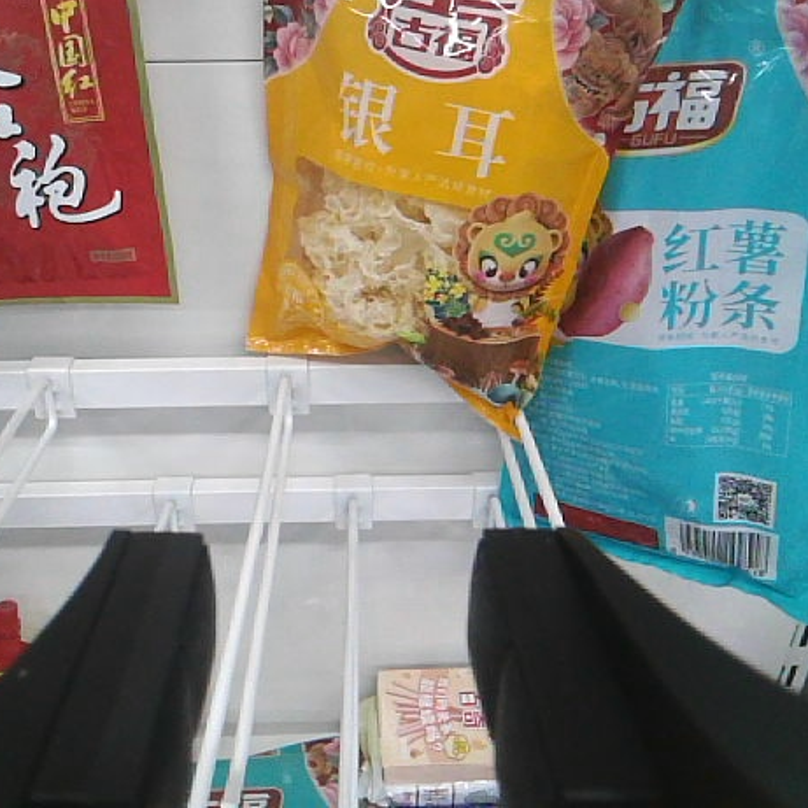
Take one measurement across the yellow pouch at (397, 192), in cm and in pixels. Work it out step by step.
Physical span ≈ 17.6 cm
Edges: (274, 187), (592, 202)
Span in pixels = √((592 - 274)² + (202 - 187)²) = 318 px
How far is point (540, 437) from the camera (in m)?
0.507
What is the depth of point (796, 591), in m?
0.477
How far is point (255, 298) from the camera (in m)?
0.534
